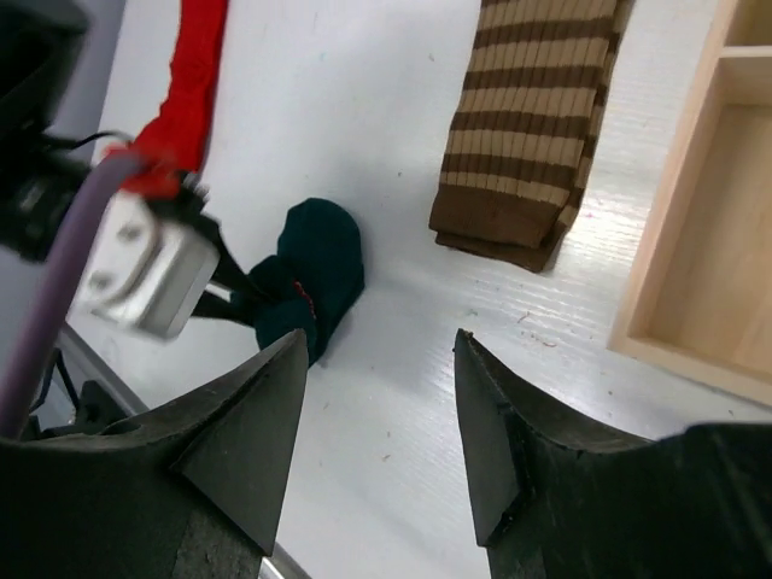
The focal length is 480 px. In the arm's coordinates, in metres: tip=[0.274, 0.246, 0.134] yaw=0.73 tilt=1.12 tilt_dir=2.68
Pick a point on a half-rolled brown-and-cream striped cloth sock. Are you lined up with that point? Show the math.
Half-rolled brown-and-cream striped cloth sock: pixel (528, 115)
Spot straight below the gripper: (533, 345)
Offset right in the image: about 0.006 m
Offset up in the image: about 0.119 m
Image right, in the arm's axes = (cos(yaw), sin(yaw)) = (cos(0.73), sin(0.73)) = (0.745, 0.667)
Image up, in the arm's axes = (-sin(yaw), cos(yaw)) = (-0.667, 0.745)
Move = offset right * image right + offset up * image up = 0.006 * (0.745, 0.667) + 0.119 * (-0.667, 0.745) = (-0.075, 0.093) m
Goal = tip + move = (0.274, 0.246) + (-0.075, 0.093) = (0.199, 0.339) m
Length of the move = sqrt((-0.075)^2 + 0.093^2) = 0.119 m
Lined up (within 0.02 m)? 0.119 >= 0.02, so no
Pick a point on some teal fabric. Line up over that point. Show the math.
Teal fabric: pixel (317, 256)
Spot straight below the gripper: (533, 345)
Offset right in the image: about -0.147 m
Offset up in the image: about 0.061 m
Image right, in the arm's axes = (cos(yaw), sin(yaw)) = (cos(0.73), sin(0.73)) = (0.745, 0.667)
Image up, in the arm's axes = (-sin(yaw), cos(yaw)) = (-0.667, 0.745)
Move = offset right * image right + offset up * image up = -0.147 * (0.745, 0.667) + 0.061 * (-0.667, 0.745) = (-0.150, -0.053) m
Goal = tip + move = (0.274, 0.246) + (-0.150, -0.053) = (0.124, 0.193) m
Length of the move = sqrt((-0.150)^2 + (-0.053)^2) = 0.159 m
Lined up to begin with (within 0.02 m)? 0.159 >= 0.02, so no
